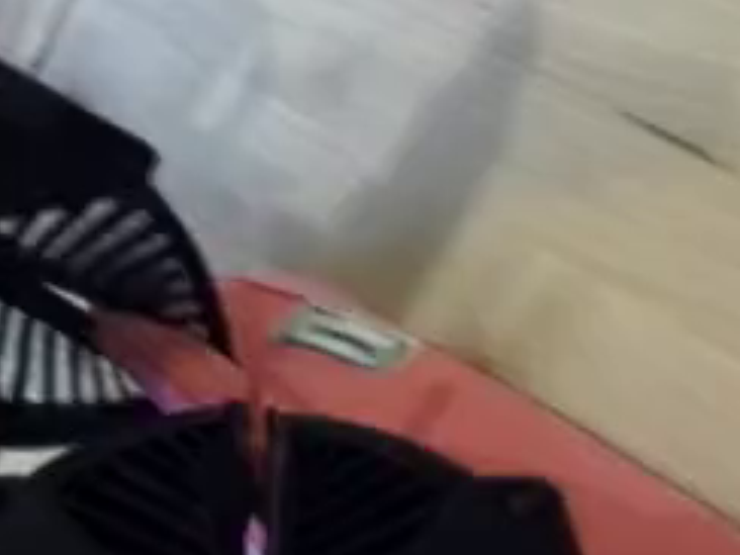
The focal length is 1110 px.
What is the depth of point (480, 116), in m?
0.340
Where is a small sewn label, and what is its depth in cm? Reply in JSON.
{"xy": [322, 329], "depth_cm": 29.6}
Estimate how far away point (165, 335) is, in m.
0.265
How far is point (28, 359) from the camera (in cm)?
26.1
